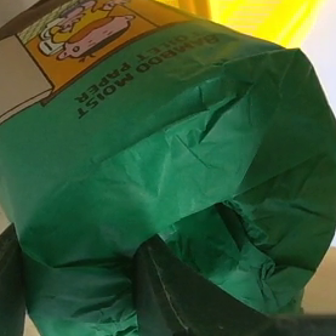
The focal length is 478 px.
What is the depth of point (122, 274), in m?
0.13
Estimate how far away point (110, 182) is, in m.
0.11
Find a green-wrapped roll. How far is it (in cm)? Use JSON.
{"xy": [169, 129], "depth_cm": 11.3}
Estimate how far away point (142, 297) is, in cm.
11.1
